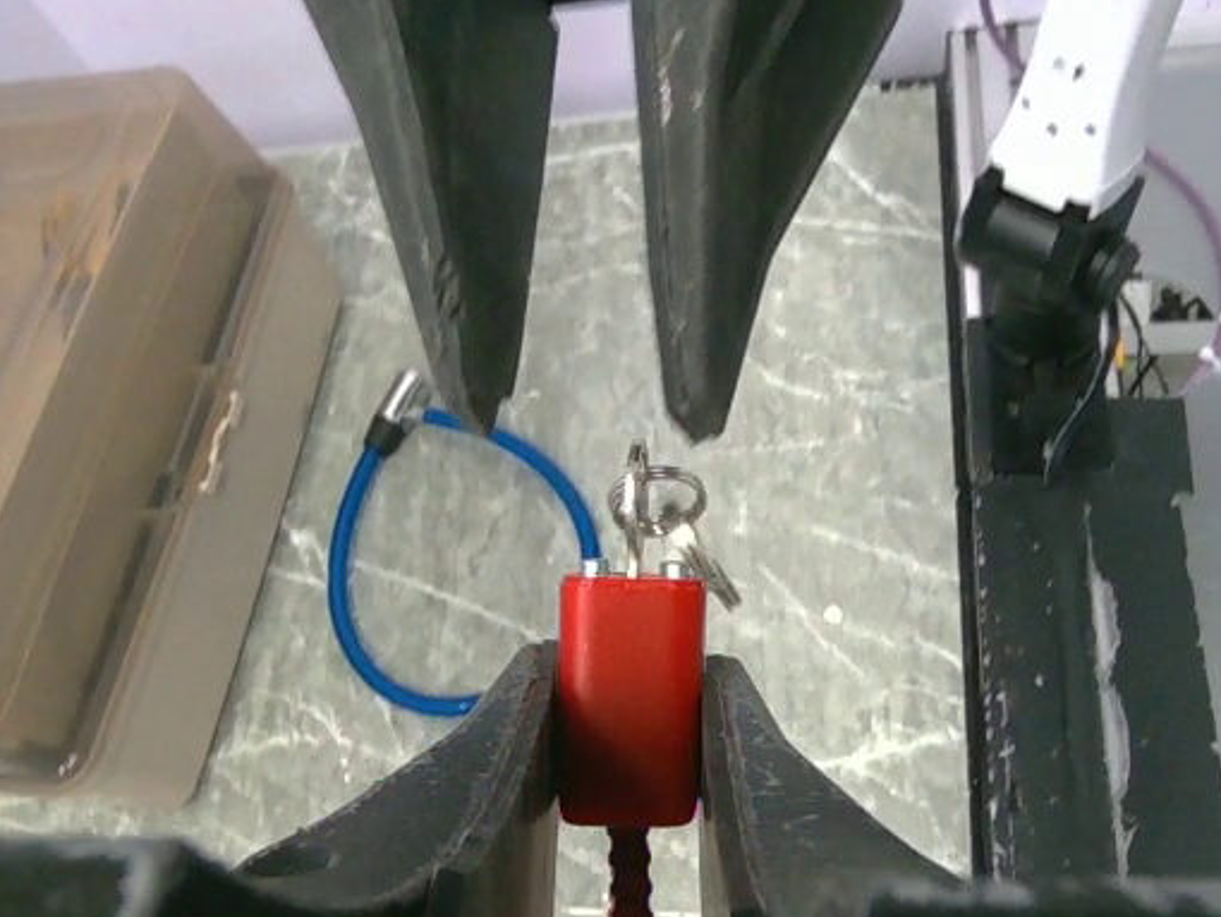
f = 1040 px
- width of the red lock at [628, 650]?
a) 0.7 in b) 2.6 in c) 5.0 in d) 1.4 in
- a) 0.7 in
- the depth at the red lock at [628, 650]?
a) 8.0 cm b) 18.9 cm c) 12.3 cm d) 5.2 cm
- c) 12.3 cm
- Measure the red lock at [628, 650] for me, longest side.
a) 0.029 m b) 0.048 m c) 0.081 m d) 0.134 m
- a) 0.029 m
